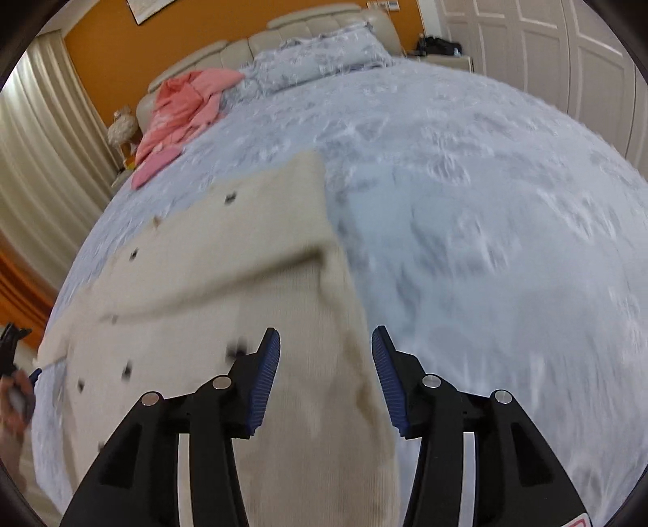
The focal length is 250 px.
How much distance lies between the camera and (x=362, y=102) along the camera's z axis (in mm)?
510

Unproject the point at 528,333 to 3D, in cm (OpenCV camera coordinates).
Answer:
(14.5, 4.3, 13.2)

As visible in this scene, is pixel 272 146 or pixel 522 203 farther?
pixel 272 146

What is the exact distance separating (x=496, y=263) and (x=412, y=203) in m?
0.106

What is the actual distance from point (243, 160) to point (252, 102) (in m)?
0.755

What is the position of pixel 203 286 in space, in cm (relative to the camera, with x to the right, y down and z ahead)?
(-12.5, 1.3, 23.5)

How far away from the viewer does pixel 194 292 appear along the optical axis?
0.234 meters

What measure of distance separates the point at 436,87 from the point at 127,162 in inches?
77.56

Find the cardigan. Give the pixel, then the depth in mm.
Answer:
(227, 284), 226 mm

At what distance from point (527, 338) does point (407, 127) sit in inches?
14.62

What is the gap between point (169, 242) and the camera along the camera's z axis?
0.330 meters

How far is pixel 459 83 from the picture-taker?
0.516 m

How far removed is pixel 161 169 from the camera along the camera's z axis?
2.291 ft

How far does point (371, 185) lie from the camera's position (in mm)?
276

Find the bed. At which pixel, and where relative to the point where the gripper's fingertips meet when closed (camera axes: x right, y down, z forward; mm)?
(466, 203), offset (143, -108, 91)

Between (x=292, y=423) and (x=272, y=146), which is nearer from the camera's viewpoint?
(x=292, y=423)

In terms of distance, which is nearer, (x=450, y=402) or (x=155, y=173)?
(x=450, y=402)

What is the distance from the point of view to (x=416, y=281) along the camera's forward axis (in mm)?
186

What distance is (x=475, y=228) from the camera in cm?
19.9
